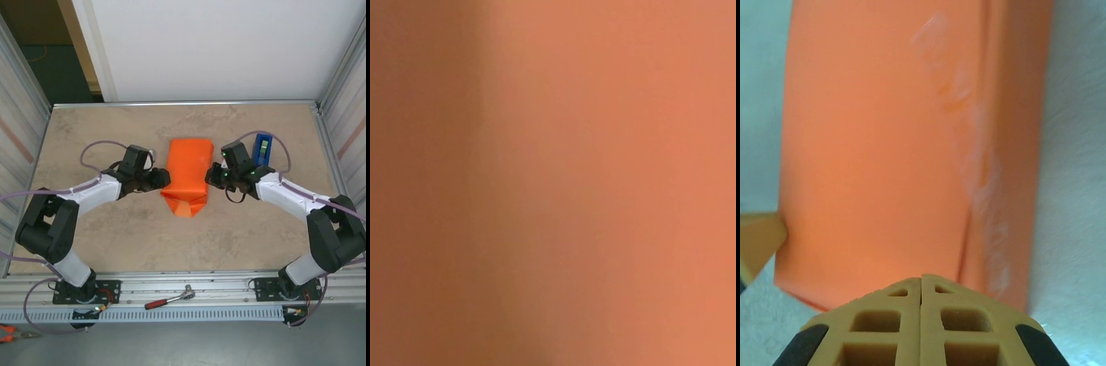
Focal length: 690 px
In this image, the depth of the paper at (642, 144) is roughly 4 inches.
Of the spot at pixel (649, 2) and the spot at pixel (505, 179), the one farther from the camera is the spot at pixel (649, 2).
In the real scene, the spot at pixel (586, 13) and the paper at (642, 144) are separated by 1 inch, point to point.
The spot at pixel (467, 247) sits 4 inches from the camera.
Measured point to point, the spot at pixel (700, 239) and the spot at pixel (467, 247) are 2 inches apart.
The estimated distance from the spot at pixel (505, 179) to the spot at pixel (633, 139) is 1 inch.
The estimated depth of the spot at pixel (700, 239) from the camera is 5 inches.
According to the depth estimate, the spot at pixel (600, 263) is 4 inches from the camera.
